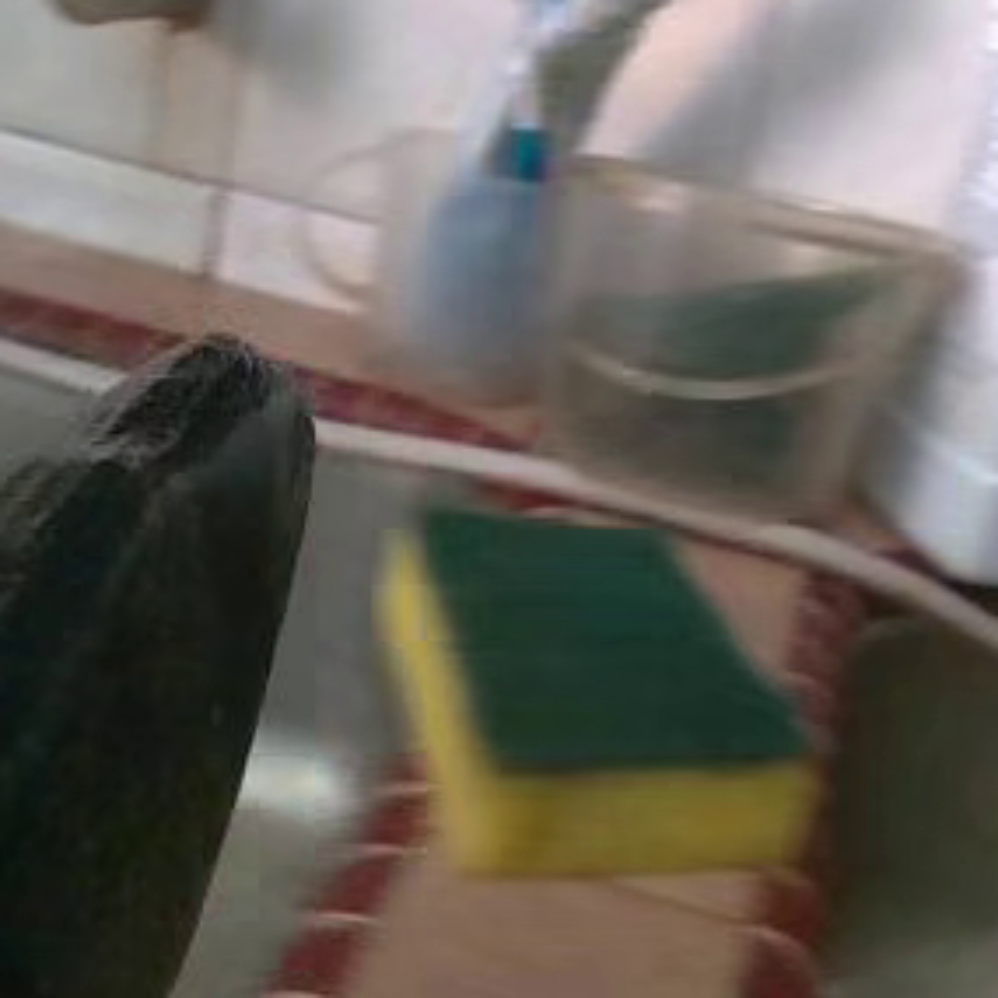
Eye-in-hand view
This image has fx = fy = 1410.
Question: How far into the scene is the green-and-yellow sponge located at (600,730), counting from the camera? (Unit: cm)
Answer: 27.1cm

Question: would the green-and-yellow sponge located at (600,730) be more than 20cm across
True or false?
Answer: False

